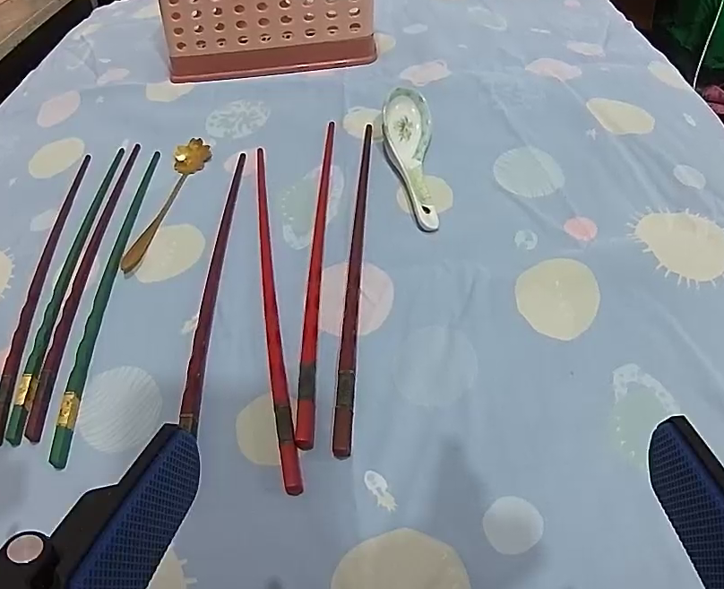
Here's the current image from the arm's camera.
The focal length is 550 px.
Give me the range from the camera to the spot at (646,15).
33.3 inches
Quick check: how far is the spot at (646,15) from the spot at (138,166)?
36.9 inches
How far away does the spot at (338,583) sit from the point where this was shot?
7.5 inches
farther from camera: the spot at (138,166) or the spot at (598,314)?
the spot at (138,166)
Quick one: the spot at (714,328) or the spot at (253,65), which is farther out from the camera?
the spot at (253,65)
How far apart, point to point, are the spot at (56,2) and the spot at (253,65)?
16.8 inches
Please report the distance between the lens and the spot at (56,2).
24.0 inches
